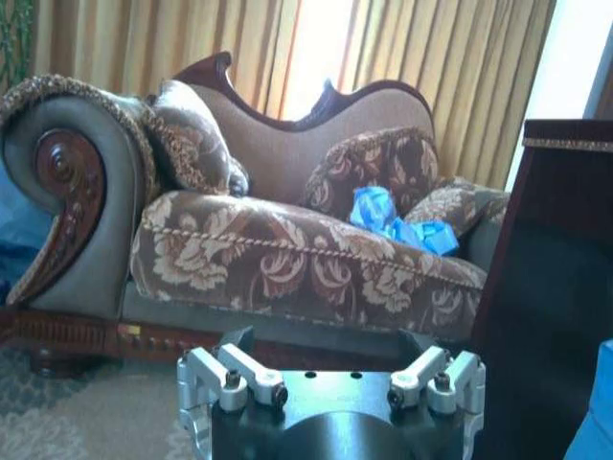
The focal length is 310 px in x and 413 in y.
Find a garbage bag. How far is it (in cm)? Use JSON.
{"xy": [392, 222], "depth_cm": 142.3}
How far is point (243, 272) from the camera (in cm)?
87.4
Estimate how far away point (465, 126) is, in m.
2.839
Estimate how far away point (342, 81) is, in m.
2.407
